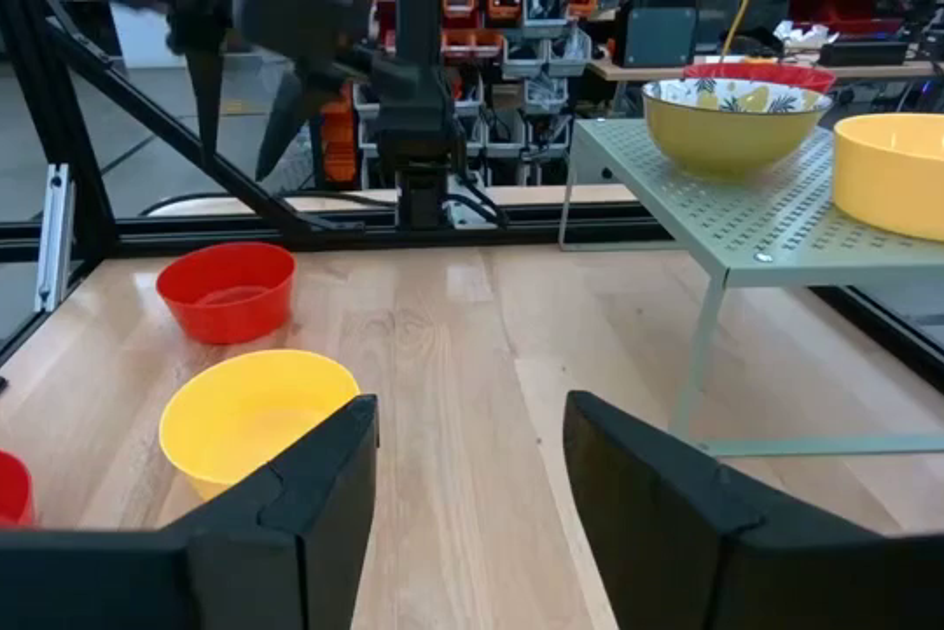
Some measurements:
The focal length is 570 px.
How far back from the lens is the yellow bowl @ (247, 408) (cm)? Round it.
~39 cm
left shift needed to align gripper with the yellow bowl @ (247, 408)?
Yes
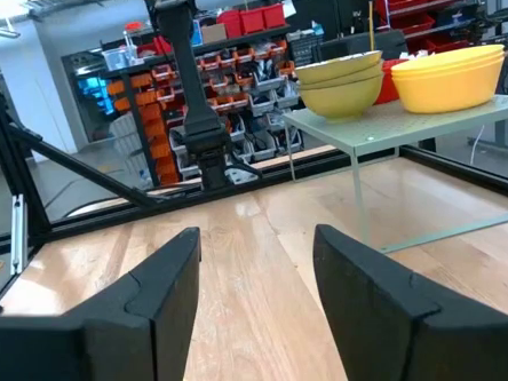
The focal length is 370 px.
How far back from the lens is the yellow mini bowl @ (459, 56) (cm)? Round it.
~40 cm
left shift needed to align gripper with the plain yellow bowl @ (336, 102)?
No
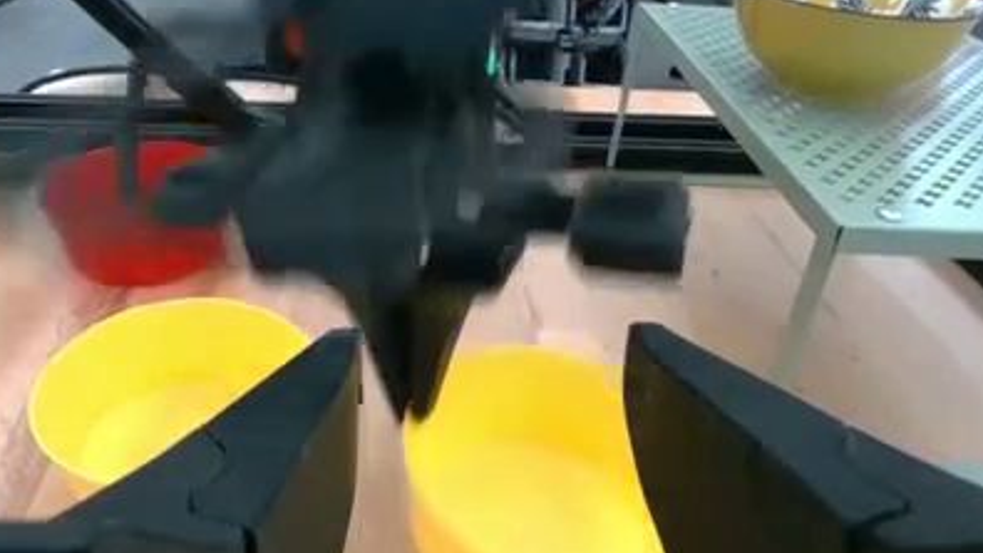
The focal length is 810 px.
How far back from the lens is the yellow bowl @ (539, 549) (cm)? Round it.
~33 cm
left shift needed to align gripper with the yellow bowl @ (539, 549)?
No
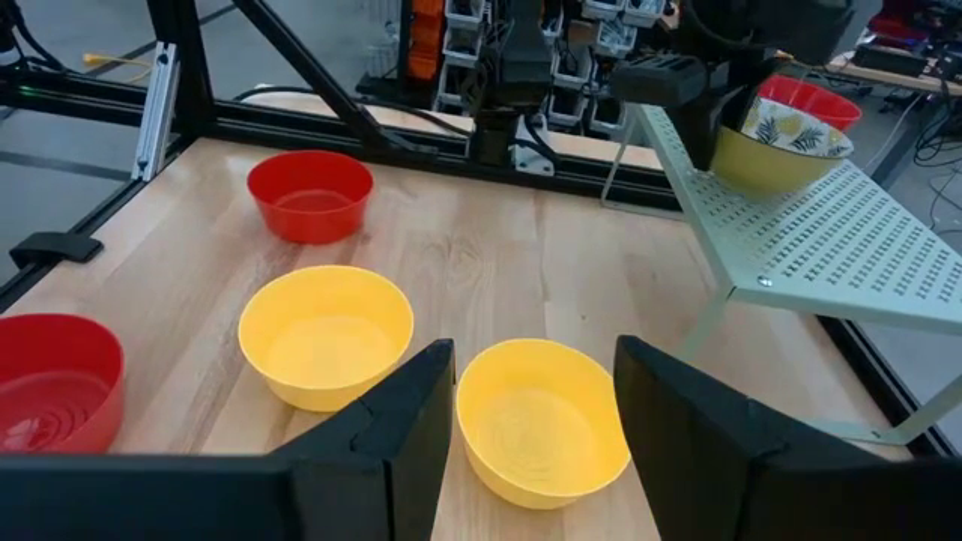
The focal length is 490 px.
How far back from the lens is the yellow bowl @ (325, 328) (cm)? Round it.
~39 cm
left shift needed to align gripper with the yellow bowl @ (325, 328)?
Yes
